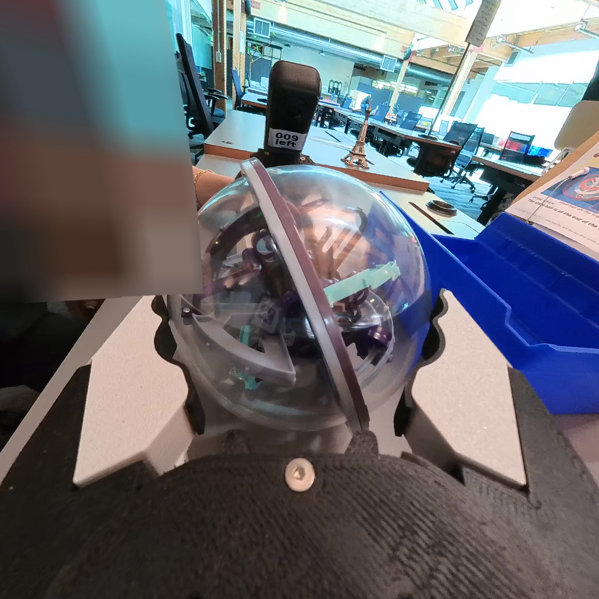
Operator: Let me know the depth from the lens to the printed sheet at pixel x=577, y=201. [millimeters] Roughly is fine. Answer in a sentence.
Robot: The distance from the camera to the printed sheet at pixel x=577, y=201 is 334 mm.
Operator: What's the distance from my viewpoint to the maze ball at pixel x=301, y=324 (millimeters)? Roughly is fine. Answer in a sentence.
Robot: The maze ball at pixel x=301, y=324 lies at roughly 98 mm from the camera.
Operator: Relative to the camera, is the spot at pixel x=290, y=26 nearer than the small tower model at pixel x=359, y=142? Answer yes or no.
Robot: No.
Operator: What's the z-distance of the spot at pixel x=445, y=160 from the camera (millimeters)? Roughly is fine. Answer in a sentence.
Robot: The spot at pixel x=445, y=160 appears at a camera distance of 3299 mm.
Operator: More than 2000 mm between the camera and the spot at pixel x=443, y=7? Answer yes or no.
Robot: Yes.
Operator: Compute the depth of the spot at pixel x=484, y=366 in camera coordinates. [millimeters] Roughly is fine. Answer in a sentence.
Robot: The spot at pixel x=484, y=366 appears at a camera distance of 78 mm.
